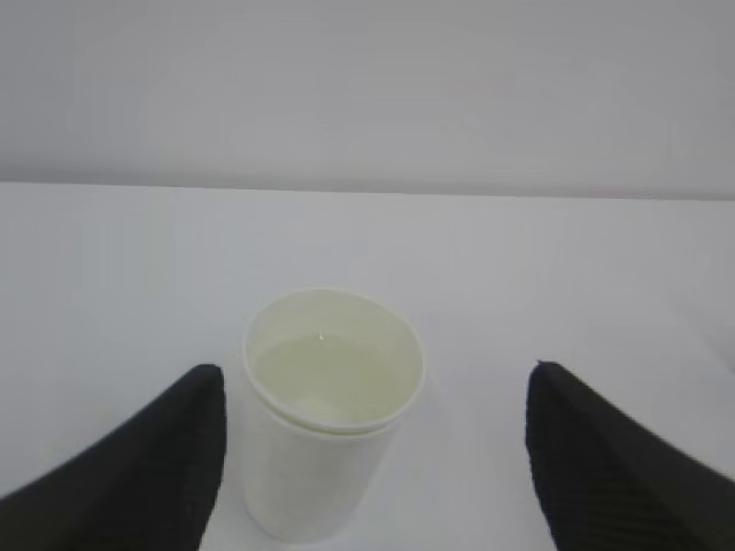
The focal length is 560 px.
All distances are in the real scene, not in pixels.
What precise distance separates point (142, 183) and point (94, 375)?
0.222 meters

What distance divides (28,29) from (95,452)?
1.238 feet

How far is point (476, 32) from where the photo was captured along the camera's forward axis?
17.80 inches

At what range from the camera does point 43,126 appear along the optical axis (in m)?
0.406

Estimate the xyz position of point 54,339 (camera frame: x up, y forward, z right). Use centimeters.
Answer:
(-4.2, 28.9, -15.9)

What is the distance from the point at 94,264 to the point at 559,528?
323mm

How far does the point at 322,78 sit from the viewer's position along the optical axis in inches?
17.36

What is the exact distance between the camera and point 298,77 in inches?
17.11

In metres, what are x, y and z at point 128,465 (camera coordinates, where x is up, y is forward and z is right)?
(-0.028, 0.076, -0.032)

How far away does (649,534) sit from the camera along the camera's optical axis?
71 mm

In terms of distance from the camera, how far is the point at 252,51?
0.412m

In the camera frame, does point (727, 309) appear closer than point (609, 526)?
No

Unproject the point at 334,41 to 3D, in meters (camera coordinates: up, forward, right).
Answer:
(0.161, 0.425, -0.025)

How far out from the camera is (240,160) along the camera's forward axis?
467 millimetres

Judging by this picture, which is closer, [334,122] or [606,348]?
[606,348]

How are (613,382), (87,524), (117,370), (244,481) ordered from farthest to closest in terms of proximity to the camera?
1. (613,382)
2. (117,370)
3. (244,481)
4. (87,524)

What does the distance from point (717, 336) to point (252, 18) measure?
41.8cm

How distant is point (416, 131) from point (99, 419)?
0.346 m

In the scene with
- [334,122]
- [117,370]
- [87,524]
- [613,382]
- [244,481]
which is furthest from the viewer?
[334,122]

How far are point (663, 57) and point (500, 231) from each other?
218 mm

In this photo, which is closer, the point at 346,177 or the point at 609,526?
the point at 609,526

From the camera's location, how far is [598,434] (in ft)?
0.283

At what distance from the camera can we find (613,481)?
0.080 metres
